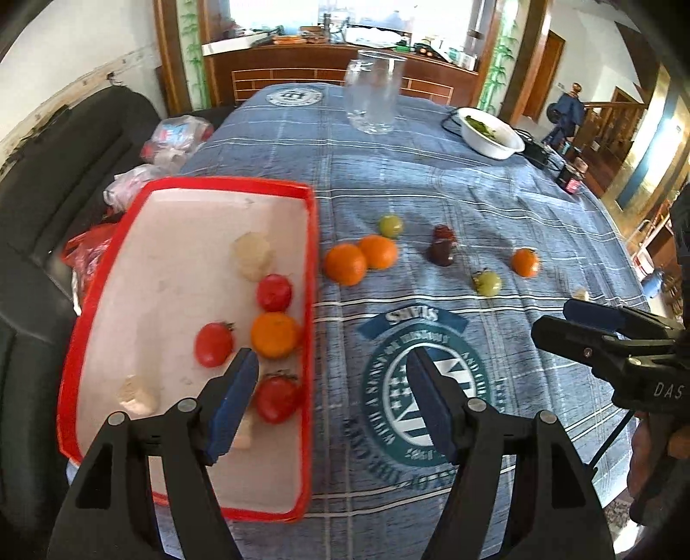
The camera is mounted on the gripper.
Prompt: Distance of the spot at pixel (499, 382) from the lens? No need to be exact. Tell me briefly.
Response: The spot at pixel (499, 382) sits 8in from the camera.

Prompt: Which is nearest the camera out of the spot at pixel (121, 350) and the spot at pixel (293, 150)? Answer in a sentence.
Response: In the comparison between the spot at pixel (121, 350) and the spot at pixel (293, 150), the closer to the camera is the spot at pixel (121, 350).

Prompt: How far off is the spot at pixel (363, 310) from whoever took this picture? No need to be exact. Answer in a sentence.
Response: Measured from the camera, the spot at pixel (363, 310) is 9in away.

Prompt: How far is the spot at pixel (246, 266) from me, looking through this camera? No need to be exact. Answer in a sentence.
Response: The spot at pixel (246, 266) lies at roughly 8in from the camera.

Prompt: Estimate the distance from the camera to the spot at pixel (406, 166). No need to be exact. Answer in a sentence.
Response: The distance between the lens and the spot at pixel (406, 166) is 13in.

